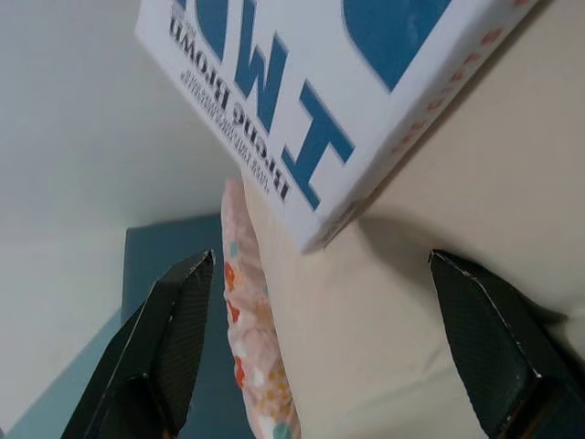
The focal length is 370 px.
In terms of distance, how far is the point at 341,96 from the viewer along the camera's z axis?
0.082 m

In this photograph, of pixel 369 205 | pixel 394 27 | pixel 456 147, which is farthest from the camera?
pixel 369 205

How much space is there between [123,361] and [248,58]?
82 millimetres

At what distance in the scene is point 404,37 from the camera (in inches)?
2.59

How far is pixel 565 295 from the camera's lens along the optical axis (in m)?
0.076

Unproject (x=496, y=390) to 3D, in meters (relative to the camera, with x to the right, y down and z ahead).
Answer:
(0.042, 0.036, 0.076)

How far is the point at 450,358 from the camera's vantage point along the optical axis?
0.356 ft

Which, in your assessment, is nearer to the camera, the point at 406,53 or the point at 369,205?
the point at 406,53

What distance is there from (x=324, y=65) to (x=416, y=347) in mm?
91

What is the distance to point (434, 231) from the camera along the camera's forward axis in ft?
0.343

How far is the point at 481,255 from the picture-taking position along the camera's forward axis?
9.2 cm

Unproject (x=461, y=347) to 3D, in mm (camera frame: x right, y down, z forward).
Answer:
(41, 33, 91)

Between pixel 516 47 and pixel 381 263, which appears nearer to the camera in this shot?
pixel 516 47

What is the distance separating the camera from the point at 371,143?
0.083 m

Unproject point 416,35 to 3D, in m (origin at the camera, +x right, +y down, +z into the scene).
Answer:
(0.022, -0.032, 0.065)

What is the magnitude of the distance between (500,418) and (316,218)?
0.065 m

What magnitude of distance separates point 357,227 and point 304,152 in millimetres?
41

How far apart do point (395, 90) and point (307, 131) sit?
2.9 cm

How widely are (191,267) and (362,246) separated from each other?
0.208 ft

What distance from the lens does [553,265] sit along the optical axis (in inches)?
3.14

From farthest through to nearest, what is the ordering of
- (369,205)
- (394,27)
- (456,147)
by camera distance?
(369,205)
(456,147)
(394,27)

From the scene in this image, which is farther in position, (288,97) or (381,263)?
(381,263)

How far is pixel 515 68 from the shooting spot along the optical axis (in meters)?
0.072
